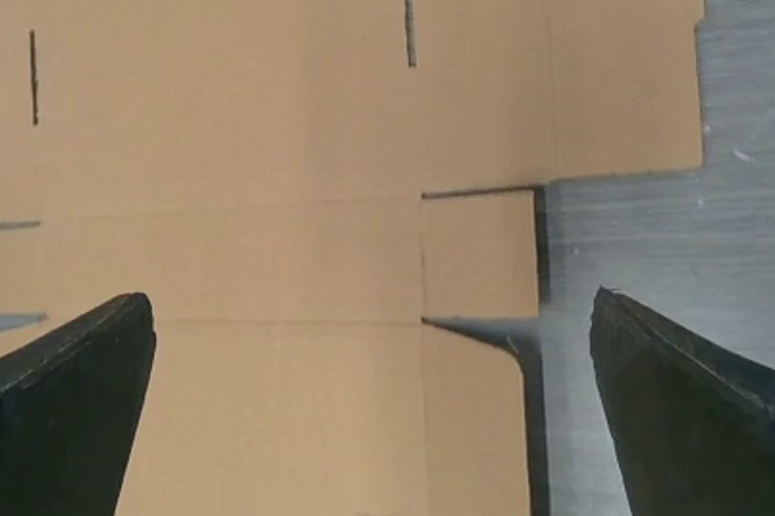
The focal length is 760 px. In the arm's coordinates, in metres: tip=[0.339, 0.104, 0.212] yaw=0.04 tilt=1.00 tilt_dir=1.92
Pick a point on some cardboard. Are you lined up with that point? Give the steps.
Cardboard: at (301, 18)
Where the gripper would land if lowered straight down: (569, 276)
Gap right in the picture ≈ -0.131 m
Gap up in the picture ≈ 0.130 m
Picture right, in the arm's axes = (cos(yaw), sin(yaw)) = (cos(0.04), sin(0.04)) = (0.999, 0.040)
Picture up, in the arm's axes = (-sin(yaw), cos(yaw)) = (-0.040, 0.999)
Move = gap right * picture right + gap up * picture up = -0.131 * (0.999, 0.040) + 0.130 * (-0.040, 0.999) = (-0.136, 0.125) m
Goal = tip + move = (0.339, 0.104) + (-0.136, 0.125) = (0.203, 0.229) m
Length of the move = sqrt((-0.136)^2 + 0.125^2) = 0.185 m
Lined up (within 0.02 m)? 0.185 >= 0.02, so no
